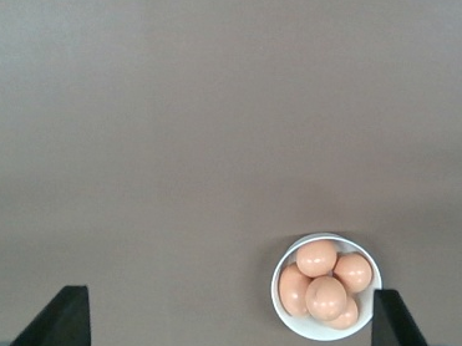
Where, left or right, would the brown egg near 315,255 be in a left-right mirrored copy of the picture?

left

If the photo were flipped vertically, which side would the bowl near 309,327 be on, right or left?

right

